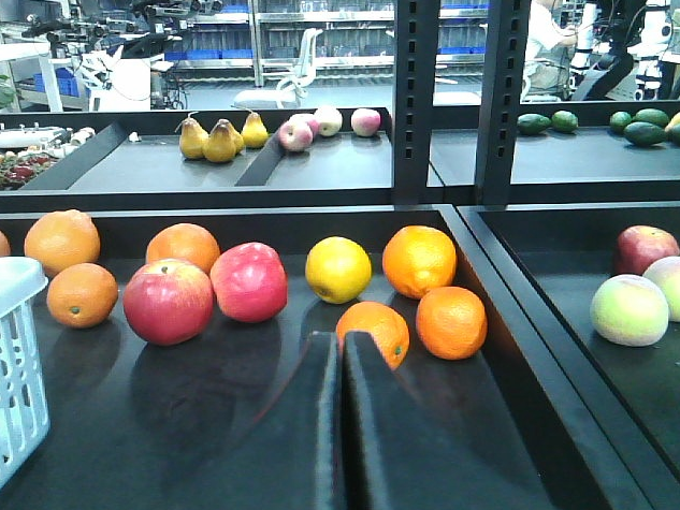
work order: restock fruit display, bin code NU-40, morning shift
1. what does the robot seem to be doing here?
picking or sorting fruit
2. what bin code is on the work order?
the bin code is NU-40.
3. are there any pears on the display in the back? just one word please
yes
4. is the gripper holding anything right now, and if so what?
nothing, it looks empty
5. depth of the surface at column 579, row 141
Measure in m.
1.42m
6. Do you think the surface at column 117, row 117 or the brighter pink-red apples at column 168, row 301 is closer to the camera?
the brighter pink-red apples at column 168, row 301
